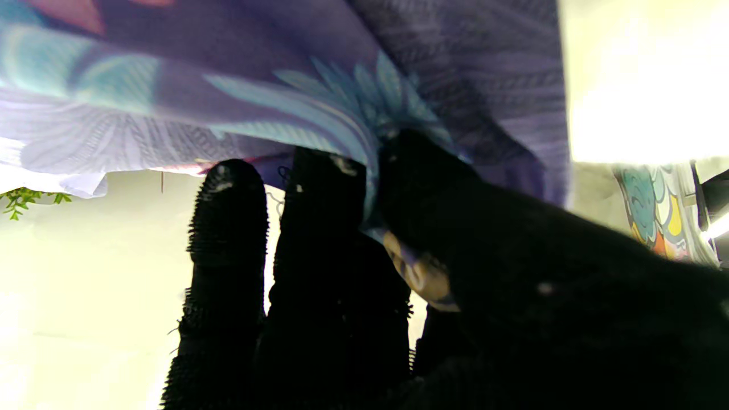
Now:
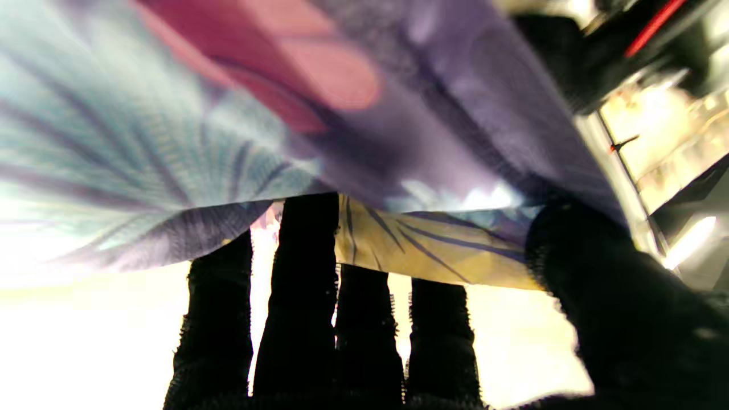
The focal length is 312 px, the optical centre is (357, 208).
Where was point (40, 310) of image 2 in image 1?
[128, 223]
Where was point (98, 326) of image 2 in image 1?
[177, 241]
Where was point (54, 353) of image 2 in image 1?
[142, 260]
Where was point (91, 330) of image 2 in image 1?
[171, 243]
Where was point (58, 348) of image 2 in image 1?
[145, 256]
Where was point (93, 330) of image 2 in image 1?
[173, 244]
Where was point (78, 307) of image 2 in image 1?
[160, 223]
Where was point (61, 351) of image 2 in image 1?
[148, 258]
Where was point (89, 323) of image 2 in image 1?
[169, 238]
